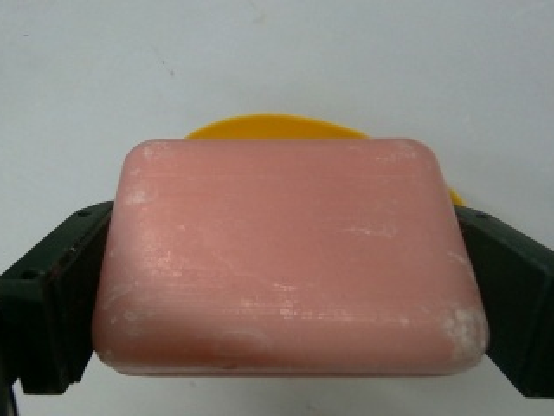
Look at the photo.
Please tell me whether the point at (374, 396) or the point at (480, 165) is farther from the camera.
The point at (480, 165)
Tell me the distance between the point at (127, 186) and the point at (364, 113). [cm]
16.5 cm
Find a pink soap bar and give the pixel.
(286, 255)
